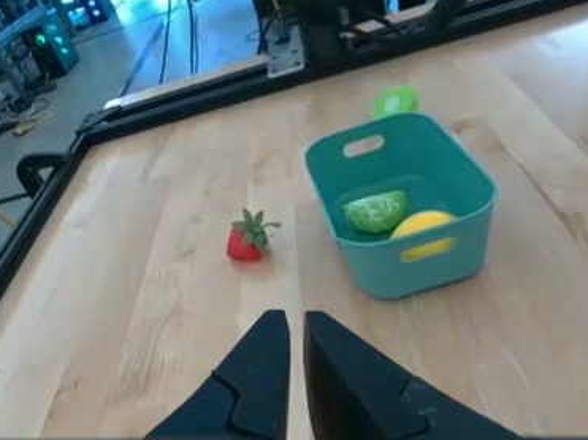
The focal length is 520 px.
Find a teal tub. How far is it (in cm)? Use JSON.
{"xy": [397, 154], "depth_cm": 41.8}
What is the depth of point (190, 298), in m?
0.412
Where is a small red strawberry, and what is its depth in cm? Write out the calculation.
Position in the image: (249, 236)
Opposite edges: (237, 259), (262, 213)
Size in pixels = √((262 − 237)² + (259 − 213)²) = 52 px
Real size ≈ 4.3 cm
Distance from the camera = focal length × real size / size in pixels = 520 × 4.3 / 52 = 43.0 cm
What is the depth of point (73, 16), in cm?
519.2
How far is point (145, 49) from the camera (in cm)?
429.2
